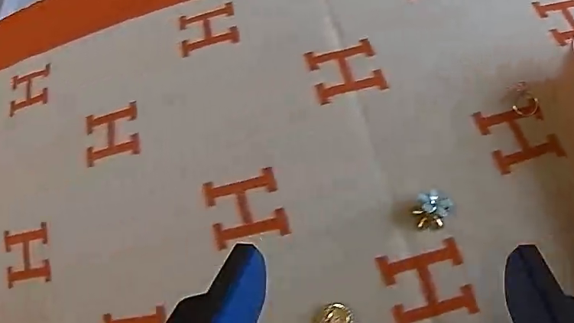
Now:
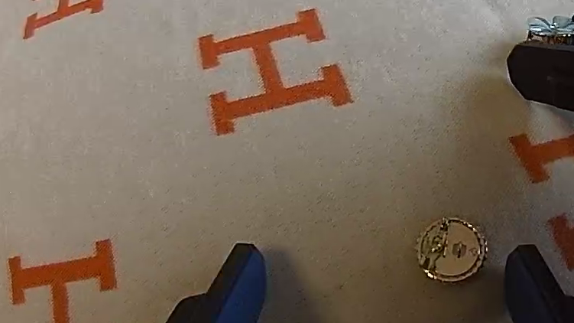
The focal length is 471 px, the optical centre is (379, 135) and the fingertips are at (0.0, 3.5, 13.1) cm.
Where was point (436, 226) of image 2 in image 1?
[327, 308]
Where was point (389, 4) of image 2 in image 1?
[317, 164]
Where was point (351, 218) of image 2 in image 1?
[286, 302]
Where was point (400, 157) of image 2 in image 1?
[314, 268]
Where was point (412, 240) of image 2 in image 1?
[315, 316]
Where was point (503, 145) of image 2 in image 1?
[372, 262]
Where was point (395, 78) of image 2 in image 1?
[316, 219]
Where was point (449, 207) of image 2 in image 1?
[336, 298]
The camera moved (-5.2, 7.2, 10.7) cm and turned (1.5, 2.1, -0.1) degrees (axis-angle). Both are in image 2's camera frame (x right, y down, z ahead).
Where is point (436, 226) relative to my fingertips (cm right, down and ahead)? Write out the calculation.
Match in image 1: (327, 308)
Lens distortion: small
Without the rotation = (327, 308) rotated by (-1.5, -2.1, 0.1) degrees = (309, 323)
Shift in x = 309 - 436 = -127 px
Pixels from centre = 309 - 379 = -70 px
Depth = (focal length * move right - pixels from centre * move ahead) / shift = (471 * (-5.2) - (-70) * 10.7) / (-127) = (-2449.2 - (-749)) / (-127) = -1700.2 / (-127) = 13.4 cm
Right of the camera = (x - centre x) * depth / focal length = (436 - 379) * 13.4 / 471 = 1.6 cm
Down from the camera = (y - centre y) * depth / focal length = (226 - 135) * 13.4 / 471 = 2.6 cm
From the fingertips = (right, down, depth) - fingertips = (1.6, 2.6, 13.4) - (0.0, 3.5, 13.1) = (1.6, -0.9, 0.3) cm
Between the fingers? maybe
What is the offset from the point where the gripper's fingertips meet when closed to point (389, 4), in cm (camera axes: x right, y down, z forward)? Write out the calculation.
Match in image 1: (317, 164)
Lens distortion: small
Without the rotation = (317, 164) rotated by (-1.5, -2.1, 0.1) degrees = (299, 176)
Shift in y = 176 - 4 = 172 px
Pixels from centre = 176 - 135 = 41 px
Depth = (focal length * move down - pixels from centre * move ahead) / shift = (471 * 7.2 - 41 * 10.7) / 172 = (3391.2 - 438.7) / 172 = 2952.5 / 172 = 17.2 cm
Right of the camera = (x - centre x) * depth / focal length = (389 - 379) * 17.2 / 471 = 0.4 cm
Down from the camera = (y - centre y) * depth / focal length = (4 - 135) * 17.2 / 471 = -4.8 cm
From the fingertips = (right, down, depth) - fingertips = (0.4, -4.8, 17.2) - (0.0, 3.5, 13.1) = (0.4, -8.3, 4.1) cm
Between the fingers? no
